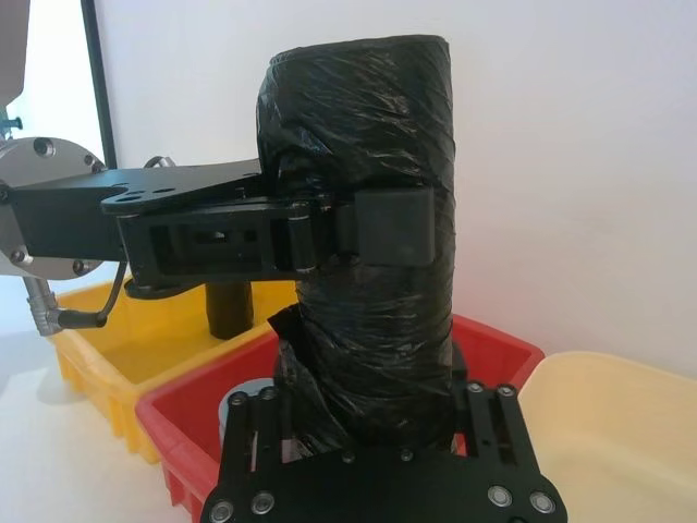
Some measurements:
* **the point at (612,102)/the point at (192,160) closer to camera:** The point at (612,102)
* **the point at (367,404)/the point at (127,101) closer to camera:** The point at (367,404)
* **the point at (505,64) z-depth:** 37 cm
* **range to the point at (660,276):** 35 cm
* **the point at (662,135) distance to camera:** 32 cm
